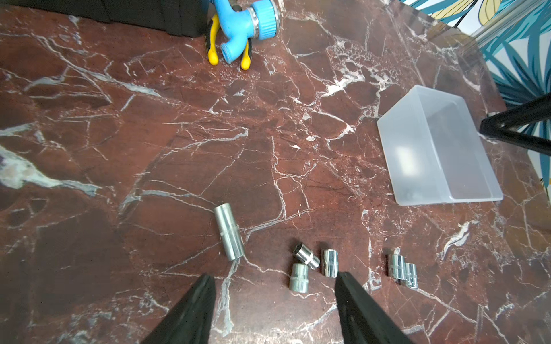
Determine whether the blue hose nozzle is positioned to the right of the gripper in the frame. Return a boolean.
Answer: false
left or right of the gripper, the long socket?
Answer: left
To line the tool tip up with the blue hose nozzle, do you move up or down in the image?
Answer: up
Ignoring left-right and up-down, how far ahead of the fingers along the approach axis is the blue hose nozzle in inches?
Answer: 8.4
